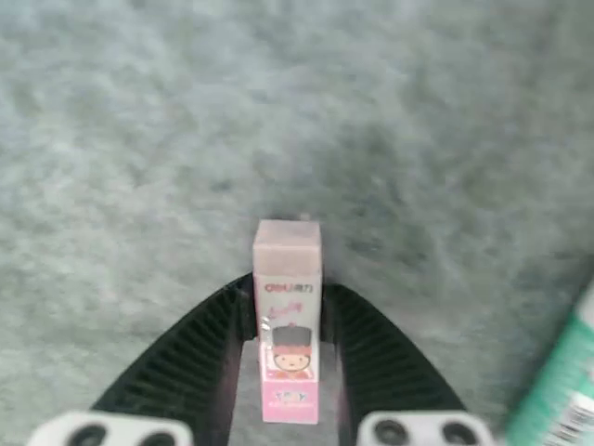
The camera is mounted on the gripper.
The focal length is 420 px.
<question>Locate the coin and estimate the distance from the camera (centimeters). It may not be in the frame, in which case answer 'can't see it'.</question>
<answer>can't see it</answer>
